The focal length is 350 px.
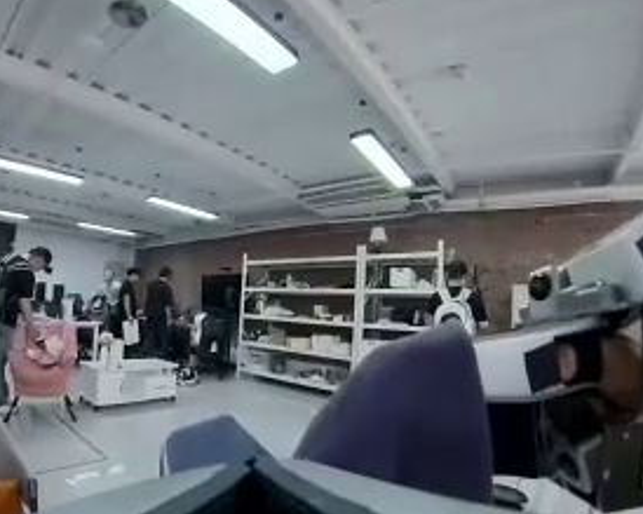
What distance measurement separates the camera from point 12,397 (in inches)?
90.84

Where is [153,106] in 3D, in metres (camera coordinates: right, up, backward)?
(-1.495, 1.437, -2.940)

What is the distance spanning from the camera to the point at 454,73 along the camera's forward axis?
8.501ft

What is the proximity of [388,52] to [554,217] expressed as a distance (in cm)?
302.0

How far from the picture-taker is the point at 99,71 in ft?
7.690

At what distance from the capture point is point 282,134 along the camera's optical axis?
3.629m

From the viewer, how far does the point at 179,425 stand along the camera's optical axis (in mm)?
2852

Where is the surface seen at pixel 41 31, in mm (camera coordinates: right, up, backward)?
(-1843, 1655, -1783)

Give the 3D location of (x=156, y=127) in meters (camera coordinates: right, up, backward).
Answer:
(-1.527, 1.273, -3.063)

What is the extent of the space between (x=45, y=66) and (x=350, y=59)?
234.7 centimetres

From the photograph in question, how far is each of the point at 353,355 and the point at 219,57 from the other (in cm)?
353.8

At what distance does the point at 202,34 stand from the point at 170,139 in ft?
4.456

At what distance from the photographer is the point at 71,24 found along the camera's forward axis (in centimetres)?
181.4

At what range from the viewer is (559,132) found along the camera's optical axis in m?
3.241

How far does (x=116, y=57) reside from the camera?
2.220m

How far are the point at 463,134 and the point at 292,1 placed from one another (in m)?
2.383

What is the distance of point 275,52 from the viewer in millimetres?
1880
